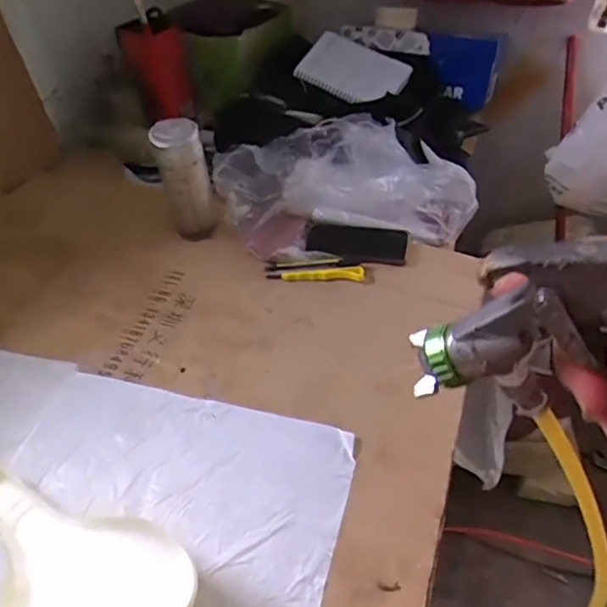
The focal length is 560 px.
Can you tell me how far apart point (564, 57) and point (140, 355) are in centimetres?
141.8

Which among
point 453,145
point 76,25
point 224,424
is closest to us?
point 224,424

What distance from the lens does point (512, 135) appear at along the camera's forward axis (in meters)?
1.414

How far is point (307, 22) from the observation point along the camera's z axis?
1.686 m

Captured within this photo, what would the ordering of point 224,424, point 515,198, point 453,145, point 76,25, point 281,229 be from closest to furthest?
point 224,424 < point 281,229 < point 453,145 < point 76,25 < point 515,198

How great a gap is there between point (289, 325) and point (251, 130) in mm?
615

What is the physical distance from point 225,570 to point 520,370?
433mm

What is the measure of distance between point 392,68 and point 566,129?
613 mm

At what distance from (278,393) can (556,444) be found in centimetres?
46.7

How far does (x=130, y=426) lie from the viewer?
27.36 inches

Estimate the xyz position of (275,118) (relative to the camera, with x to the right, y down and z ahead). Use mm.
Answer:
(-60, -402, 1211)

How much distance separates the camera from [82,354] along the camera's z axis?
78.6 centimetres

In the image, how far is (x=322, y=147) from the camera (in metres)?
1.044

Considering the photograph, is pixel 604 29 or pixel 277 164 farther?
pixel 604 29

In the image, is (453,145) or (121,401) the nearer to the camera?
(121,401)

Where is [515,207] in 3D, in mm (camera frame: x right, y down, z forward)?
(636, -288, 1673)

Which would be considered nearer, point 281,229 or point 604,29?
point 281,229

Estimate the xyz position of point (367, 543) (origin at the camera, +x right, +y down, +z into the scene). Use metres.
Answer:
(0.068, 0.254, 0.590)

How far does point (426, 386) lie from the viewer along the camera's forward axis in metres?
0.264

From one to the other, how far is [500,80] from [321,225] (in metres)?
0.837

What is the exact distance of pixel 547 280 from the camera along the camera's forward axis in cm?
21.1

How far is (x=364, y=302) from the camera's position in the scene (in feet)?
2.724

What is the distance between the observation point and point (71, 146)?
121.3 centimetres
